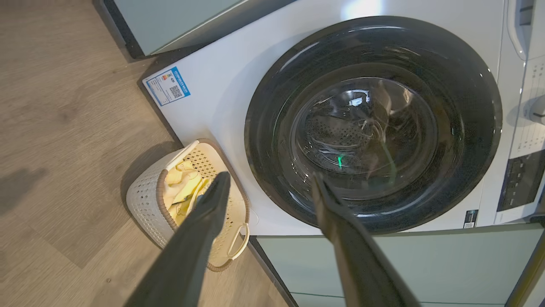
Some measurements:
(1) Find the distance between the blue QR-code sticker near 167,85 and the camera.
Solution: It's 50.6 centimetres away.
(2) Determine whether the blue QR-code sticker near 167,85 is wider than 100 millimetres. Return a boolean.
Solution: False
